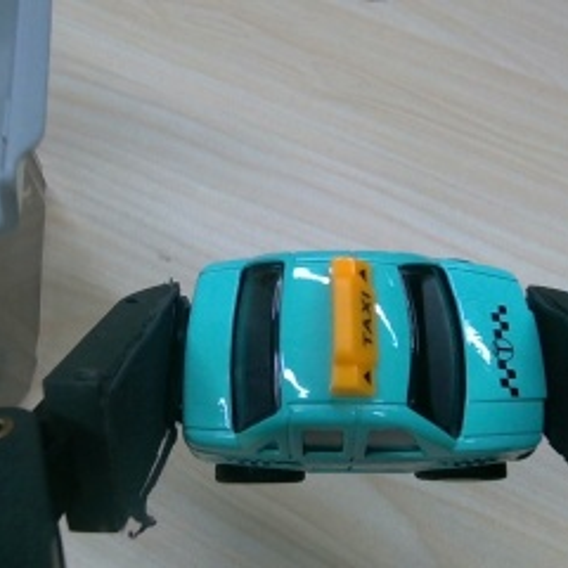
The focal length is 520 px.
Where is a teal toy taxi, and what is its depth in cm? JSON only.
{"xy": [365, 360], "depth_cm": 7.5}
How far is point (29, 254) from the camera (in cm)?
20.1
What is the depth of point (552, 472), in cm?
17.9
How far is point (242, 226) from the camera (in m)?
0.21
